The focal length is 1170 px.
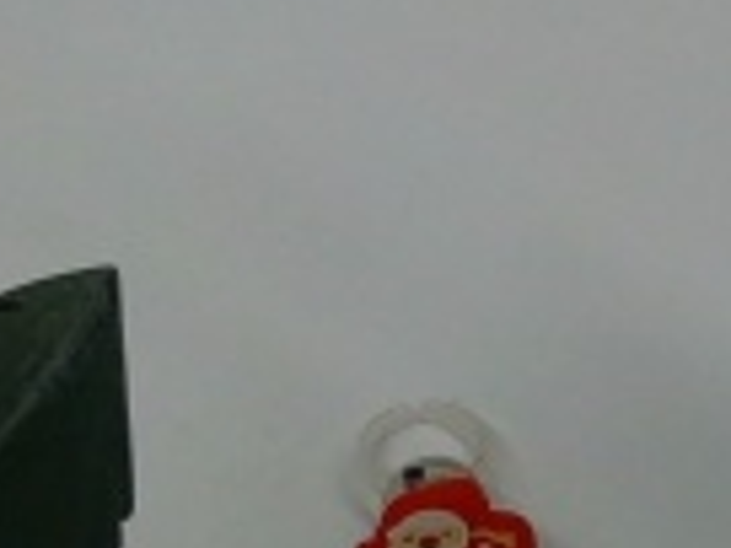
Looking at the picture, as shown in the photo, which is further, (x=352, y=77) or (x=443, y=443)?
(x=352, y=77)

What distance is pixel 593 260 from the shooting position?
0.203 meters

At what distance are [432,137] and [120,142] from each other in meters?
0.060

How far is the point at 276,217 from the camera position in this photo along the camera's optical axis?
21.4cm

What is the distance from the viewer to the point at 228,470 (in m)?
0.187

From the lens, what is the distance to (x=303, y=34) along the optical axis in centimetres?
24.0

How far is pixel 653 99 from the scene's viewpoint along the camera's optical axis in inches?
8.77

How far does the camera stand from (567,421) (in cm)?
18.6

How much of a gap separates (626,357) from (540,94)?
6.0 centimetres

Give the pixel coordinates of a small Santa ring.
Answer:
(443, 534)

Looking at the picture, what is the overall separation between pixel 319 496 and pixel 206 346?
0.113 ft

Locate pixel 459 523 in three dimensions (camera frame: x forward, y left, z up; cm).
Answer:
(15.6, -1.3, -3.3)

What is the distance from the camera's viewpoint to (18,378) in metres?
0.069

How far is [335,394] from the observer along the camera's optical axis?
0.631 feet

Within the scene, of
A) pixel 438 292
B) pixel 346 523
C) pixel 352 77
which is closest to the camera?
pixel 346 523

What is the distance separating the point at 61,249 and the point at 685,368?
0.367 ft

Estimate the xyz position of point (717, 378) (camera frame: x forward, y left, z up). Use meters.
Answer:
(0.188, -0.058, -0.017)

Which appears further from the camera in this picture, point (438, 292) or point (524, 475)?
point (438, 292)
